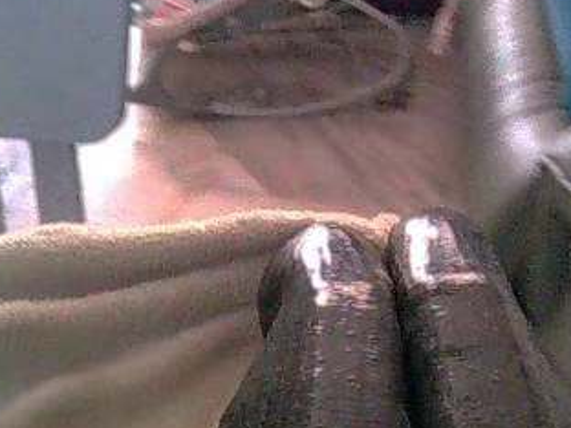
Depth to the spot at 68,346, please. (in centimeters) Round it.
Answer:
11 centimetres
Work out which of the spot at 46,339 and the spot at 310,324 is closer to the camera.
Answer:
the spot at 310,324
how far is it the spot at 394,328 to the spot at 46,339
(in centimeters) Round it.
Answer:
6 centimetres
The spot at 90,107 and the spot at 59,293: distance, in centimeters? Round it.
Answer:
64 centimetres
